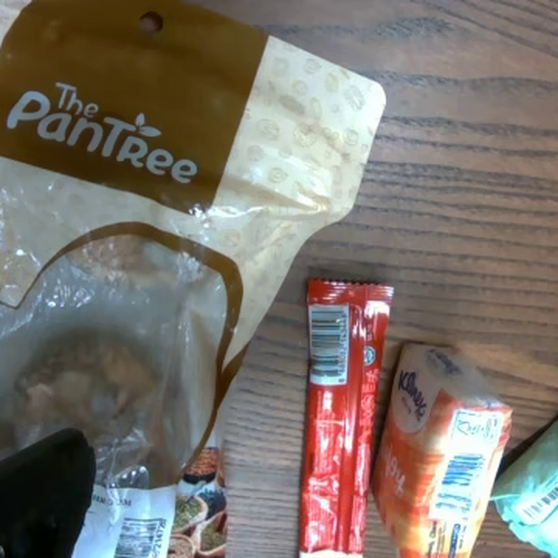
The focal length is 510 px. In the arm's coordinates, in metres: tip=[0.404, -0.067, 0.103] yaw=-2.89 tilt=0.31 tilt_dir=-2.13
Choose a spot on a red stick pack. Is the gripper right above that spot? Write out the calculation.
Red stick pack: at (346, 304)
Spot straight below the gripper: (283, 299)
Gap right in the image ≈ 0.024 m
Gap up in the image ≈ -0.001 m
Image right, in the arm's axes = (cos(yaw), sin(yaw)) = (cos(-2.89), sin(-2.89)) = (-0.969, -0.249)
Image up, in the arm's axes = (-sin(yaw), cos(yaw)) = (0.249, -0.969)
Move = gap right · image right + gap up · image up = 0.024 · (-0.969, -0.249) + (-0.001) · (0.249, -0.969) = (-0.024, -0.005) m
Target = tip + move = (0.404, -0.067) + (-0.024, -0.005) = (0.380, -0.072) m
Distance to move = √((-0.024)² + (-0.005)²) = 0.025 m
Lined up (within 0.02 m)? 0.025 ≥ 0.02, so no
